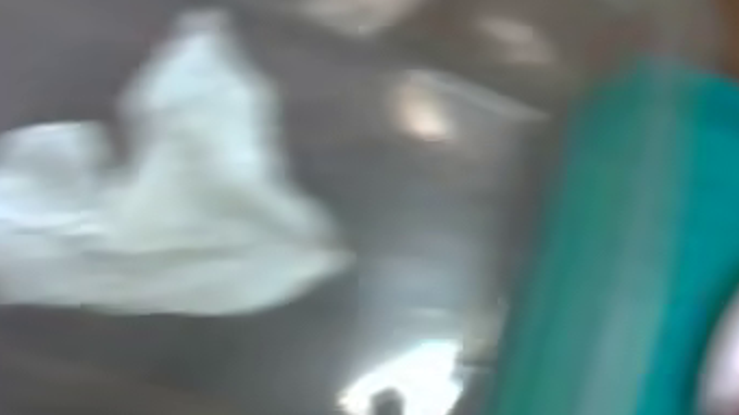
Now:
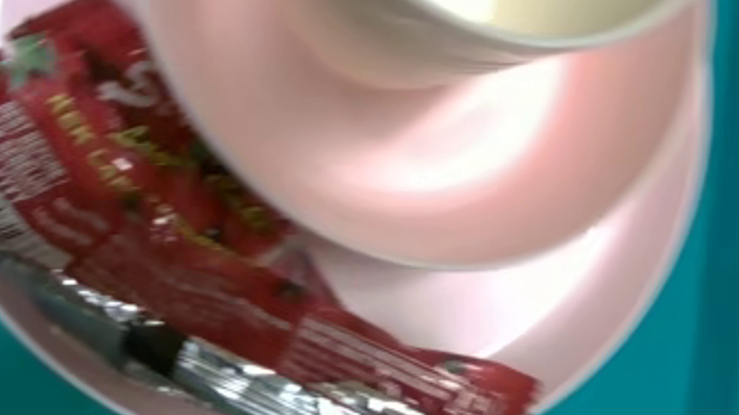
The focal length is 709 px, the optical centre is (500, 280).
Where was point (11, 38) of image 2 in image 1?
out of view
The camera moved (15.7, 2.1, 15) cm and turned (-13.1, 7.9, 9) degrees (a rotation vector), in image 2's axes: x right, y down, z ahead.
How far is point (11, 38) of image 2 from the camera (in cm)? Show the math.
Match in image 1: out of view, so can't triangulate
Depth by eye ≈ 13.8 cm
